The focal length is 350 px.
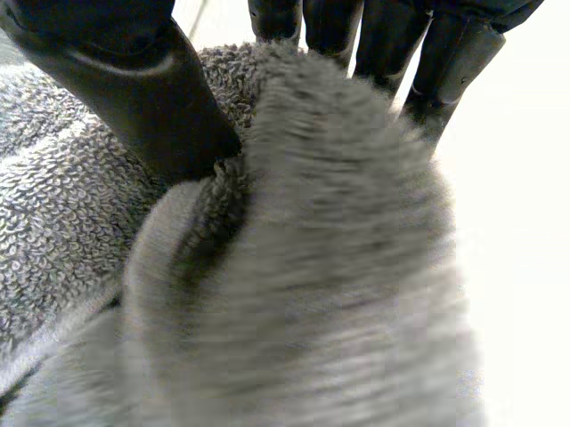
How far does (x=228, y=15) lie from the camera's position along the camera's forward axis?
80.8cm

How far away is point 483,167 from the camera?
1.857 ft

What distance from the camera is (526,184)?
53.7 cm

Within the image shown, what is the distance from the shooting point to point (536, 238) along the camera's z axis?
1.756ft

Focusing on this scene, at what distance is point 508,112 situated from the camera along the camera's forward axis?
0.544 metres

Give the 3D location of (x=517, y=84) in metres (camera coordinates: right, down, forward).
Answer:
(0.363, -0.196, 0.537)

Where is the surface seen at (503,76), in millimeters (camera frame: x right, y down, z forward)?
(348, -211, 545)

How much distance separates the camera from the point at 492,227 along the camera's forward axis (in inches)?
22.22

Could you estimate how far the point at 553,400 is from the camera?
535 millimetres

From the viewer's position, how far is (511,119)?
543 mm

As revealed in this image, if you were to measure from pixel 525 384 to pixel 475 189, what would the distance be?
321 mm

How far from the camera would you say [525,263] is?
0.544m

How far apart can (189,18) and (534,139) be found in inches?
29.98

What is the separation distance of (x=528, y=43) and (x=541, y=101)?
0.302ft

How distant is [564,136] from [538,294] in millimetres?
241

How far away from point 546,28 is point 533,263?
0.354 metres

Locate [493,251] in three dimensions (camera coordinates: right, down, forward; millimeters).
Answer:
(344, 66, 566)

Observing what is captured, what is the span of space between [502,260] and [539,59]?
311mm
